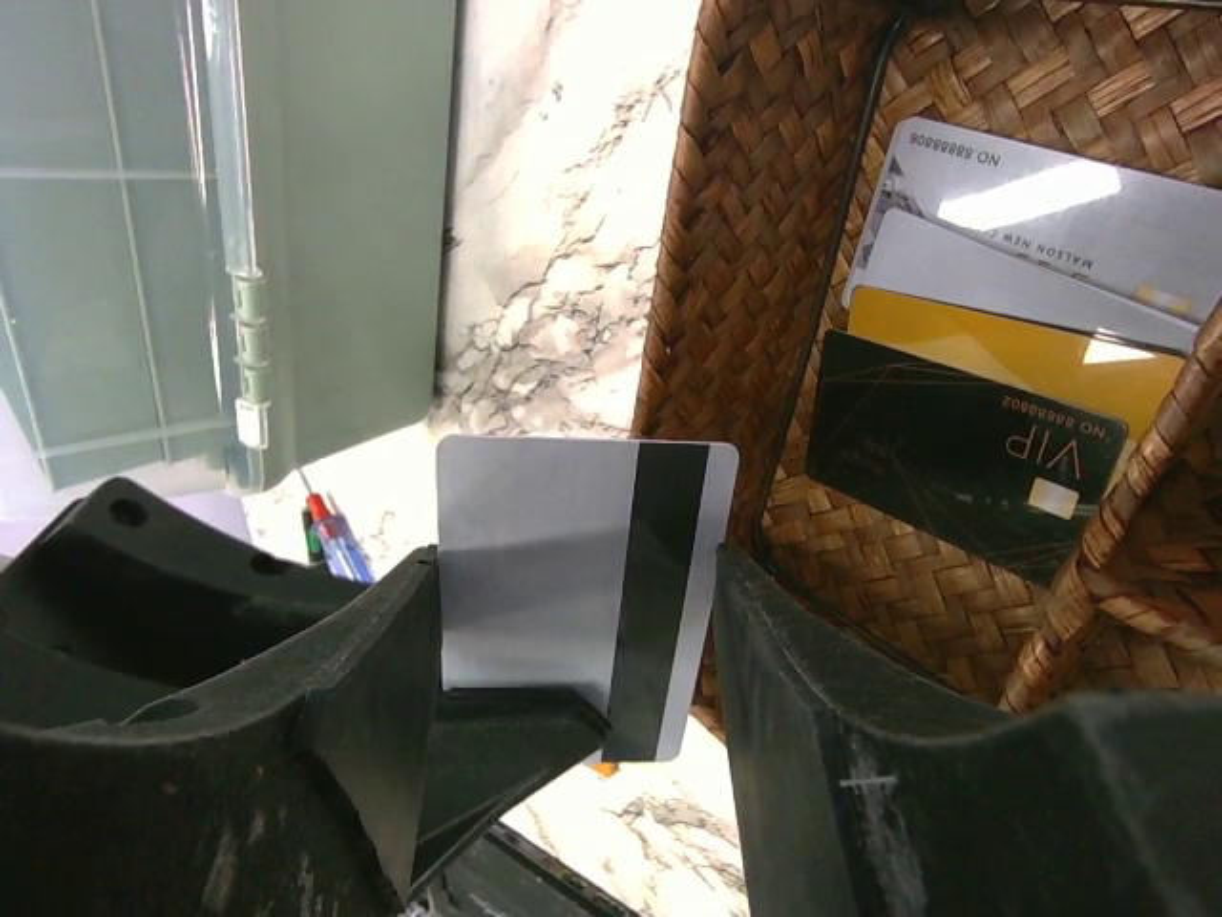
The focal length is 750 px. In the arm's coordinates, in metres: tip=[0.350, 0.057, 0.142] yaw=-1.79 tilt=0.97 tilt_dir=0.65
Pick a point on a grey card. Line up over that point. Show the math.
Grey card: at (575, 543)
Going straight down, the gripper lands at: (587, 562)
Gap right in the image ≈ 0.004 m
Gap up in the image ≈ 0.007 m
Image right, in the arm's axes = (cos(yaw), sin(yaw)) = (cos(-1.79), sin(-1.79)) = (-0.217, -0.976)
Image up, in the arm's axes = (-sin(yaw), cos(yaw)) = (0.976, -0.217)
Move = gap right × image right + gap up × image up = 0.004 × (-0.217, -0.976) + 0.007 × (0.976, -0.217) = (0.006, -0.005) m
New position = tip + move = (0.350, 0.057) + (0.006, -0.005) = (0.356, 0.052) m
Distance to move = √(0.006² + (-0.005)²) = 0.008 m
Lined up already (within 0.02 m)? 0.008 < 0.02, so yes
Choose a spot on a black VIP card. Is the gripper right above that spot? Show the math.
Black VIP card: at (995, 467)
Going straight down, the gripper lands at: (587, 562)
Gap right in the image ≈ 0.030 m
Gap up in the image ≈ -0.002 m
Image right, in the arm's axes = (cos(yaw), sin(yaw)) = (cos(-1.79), sin(-1.79)) = (-0.217, -0.976)
Image up, in the arm's axes = (-sin(yaw), cos(yaw)) = (0.976, -0.217)
Move = gap right × image right + gap up × image up = 0.030 × (-0.217, -0.976) + (-0.002) × (0.976, -0.217) = (-0.008, -0.029) m
New position = tip + move = (0.350, 0.057) + (-0.008, -0.029) = (0.342, 0.028) m
Distance to move = √((-0.008)² + (-0.029)²) = 0.030 m
Lined up (within 0.02 m)? 0.030 ≥ 0.02, so no
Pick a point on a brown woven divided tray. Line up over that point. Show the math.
Brown woven divided tray: at (1114, 85)
Going straight down, the gripper lands at: (587, 562)
Gap right in the image ≈ 0.044 m
Gap up in the image ≈ 0.093 m
Image right, in the arm's axes = (cos(yaw), sin(yaw)) = (cos(-1.79), sin(-1.79)) = (-0.217, -0.976)
Image up, in the arm's axes = (-sin(yaw), cos(yaw)) = (0.976, -0.217)
Move = gap right × image right + gap up × image up = 0.044 × (-0.217, -0.976) + 0.093 × (0.976, -0.217) = (0.081, -0.063) m
New position = tip + move = (0.350, 0.057) + (0.081, -0.063) = (0.431, -0.006) m
Distance to move = √(0.081² + (-0.063)²) = 0.103 m
Lined up already (within 0.02 m)? 0.103 ≥ 0.02, so no
